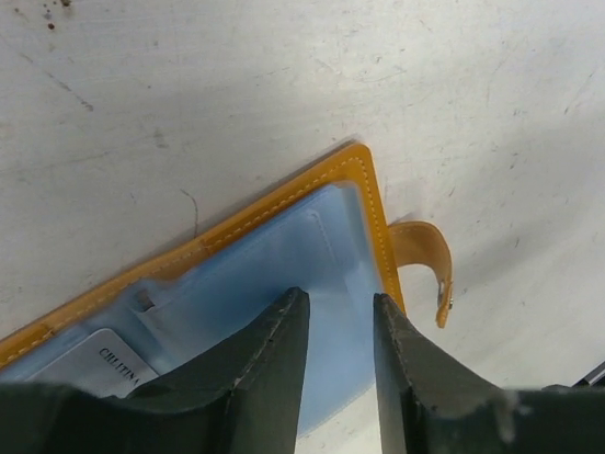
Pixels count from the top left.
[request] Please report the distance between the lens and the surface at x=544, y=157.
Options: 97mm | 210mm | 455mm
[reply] 210mm
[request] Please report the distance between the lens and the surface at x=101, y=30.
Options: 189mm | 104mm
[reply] 104mm
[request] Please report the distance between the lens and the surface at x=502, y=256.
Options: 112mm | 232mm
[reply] 232mm
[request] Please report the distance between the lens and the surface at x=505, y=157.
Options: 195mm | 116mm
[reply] 195mm
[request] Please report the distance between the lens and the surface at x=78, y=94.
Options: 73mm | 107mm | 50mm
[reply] 107mm
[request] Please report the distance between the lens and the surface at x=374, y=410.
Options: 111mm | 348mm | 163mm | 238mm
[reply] 238mm
